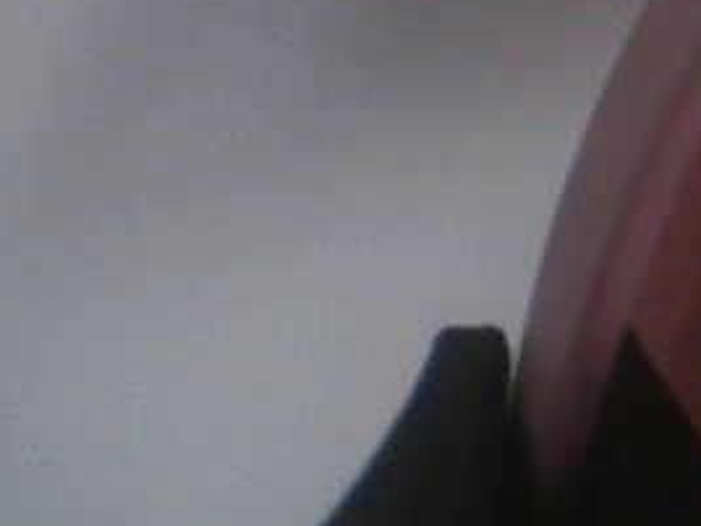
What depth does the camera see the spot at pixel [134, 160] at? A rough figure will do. 23 centimetres.
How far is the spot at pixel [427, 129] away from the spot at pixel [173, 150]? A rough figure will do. 5 centimetres.
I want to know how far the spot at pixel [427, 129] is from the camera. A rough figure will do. 24 centimetres.
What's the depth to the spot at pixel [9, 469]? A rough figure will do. 25 centimetres.
